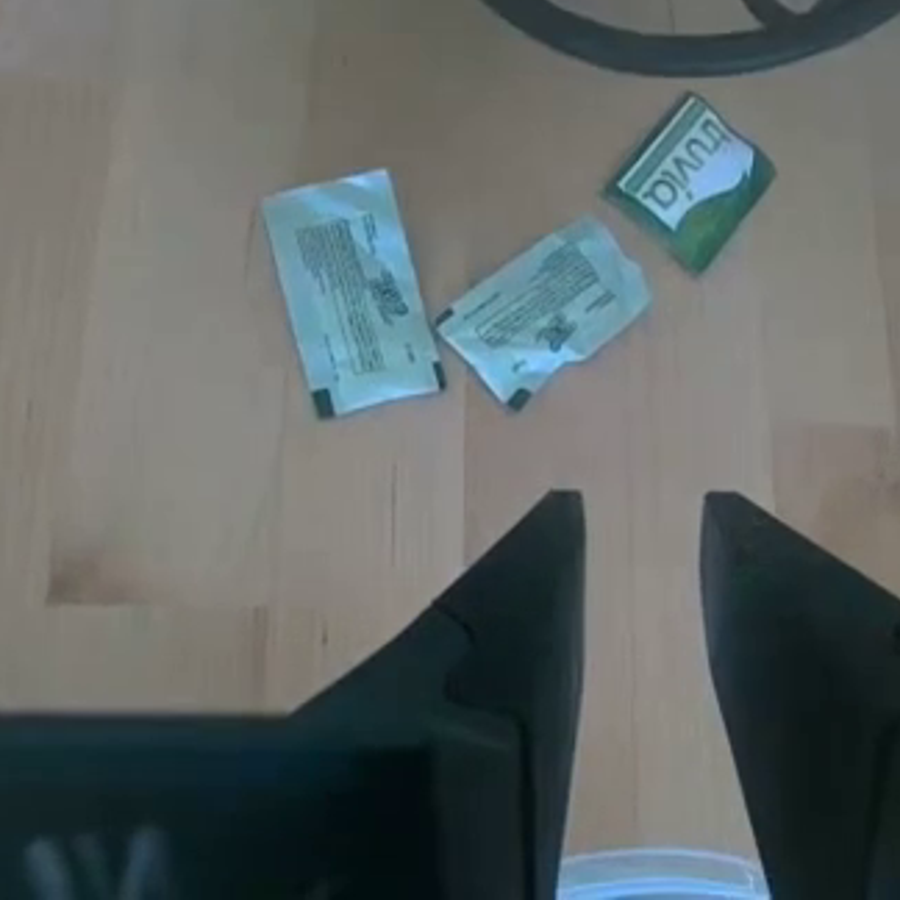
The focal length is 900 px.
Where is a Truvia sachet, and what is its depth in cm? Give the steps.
Location: (370, 359)
Endpoints: (324, 184), (381, 402)
Apparent size = sqrt((381 - 324)^2 + (402 - 184)^2) = 225 px
Actual size: about 6.1 cm
Depth = focal length * actual size / apparent size = 900 * 6.1 / 225 = 24.4 cm
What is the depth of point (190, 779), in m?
0.03
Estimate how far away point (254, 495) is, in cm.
21.7
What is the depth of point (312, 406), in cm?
22.7
